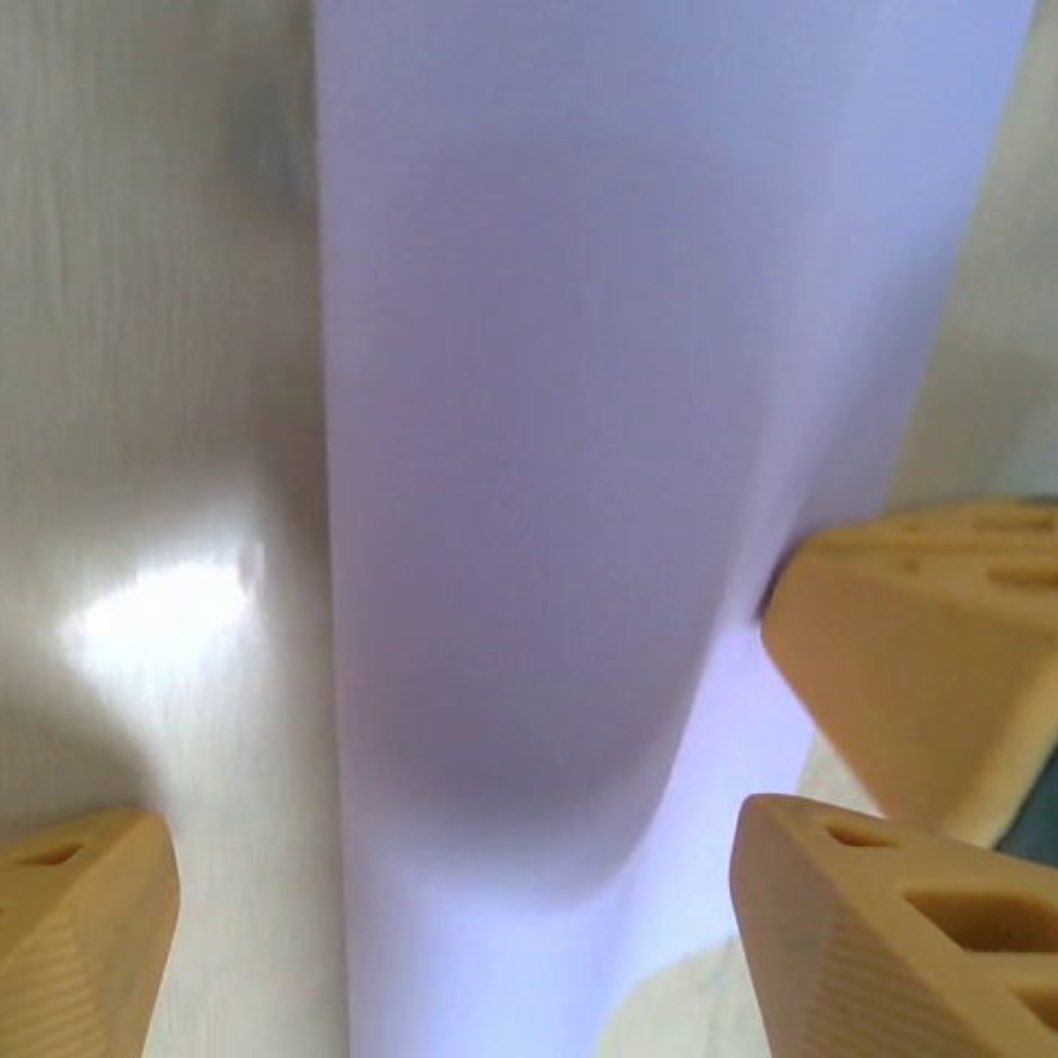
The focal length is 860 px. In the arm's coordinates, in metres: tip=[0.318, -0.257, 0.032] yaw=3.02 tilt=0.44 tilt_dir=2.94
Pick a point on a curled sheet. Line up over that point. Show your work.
Curled sheet: at (644, 241)
Where the gripper would land: (401, 766)
Gap right in the image ≈ 0.026 m
Gap up in the image ≈ 0.060 m
Image right, in the arm's axes = (cos(yaw), sin(yaw)) = (cos(3.02), sin(3.02)) = (-0.993, 0.121)
Image up, in the arm's axes = (-sin(yaw), cos(yaw)) = (-0.121, -0.993)
Move = gap right × image right + gap up × image up = 0.026 × (-0.993, 0.121) + 0.060 × (-0.121, -0.993) = (-0.033, -0.056) m
Goal = tip + move = (0.318, -0.257) + (-0.033, -0.056) = (0.285, -0.313) m
Length of the move = √((-0.033)² + (-0.056)²) = 0.065 m
Already lined up (within 0.02 m)? 0.065 ≥ 0.02, so no
